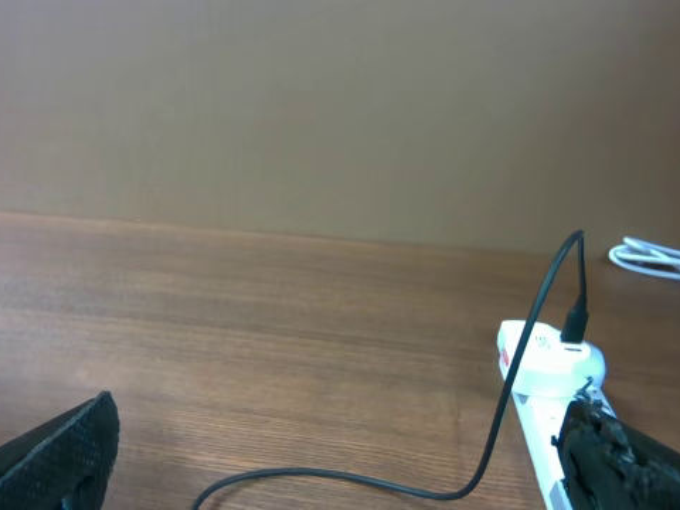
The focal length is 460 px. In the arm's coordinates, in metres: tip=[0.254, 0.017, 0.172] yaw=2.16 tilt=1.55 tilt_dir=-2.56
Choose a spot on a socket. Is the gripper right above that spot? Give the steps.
Socket: at (546, 371)
Going straight down, the gripper lands: below the picture
Offset right in the picture ~ 0.156 m
Offset up in the picture ~ 0.193 m
Picture right, in the arm's axes = (cos(yaw), sin(yaw)) = (cos(2.16), sin(2.16)) = (-0.556, 0.831)
Picture up, in the arm's axes = (-sin(yaw), cos(yaw)) = (-0.831, -0.556)
Move = offset right * picture right + offset up * picture up = 0.156 * (-0.556, 0.831) + 0.193 * (-0.831, -0.556) = (-0.247, 0.022) m
Target = tip + move = (0.254, 0.017) + (-0.247, 0.022) = (0.007, 0.039) m
Distance to move = sqrt((-0.247)**2 + 0.022**2) = 0.248 m
Lined up (within 0.02 m)? 0.248 >= 0.02, so no
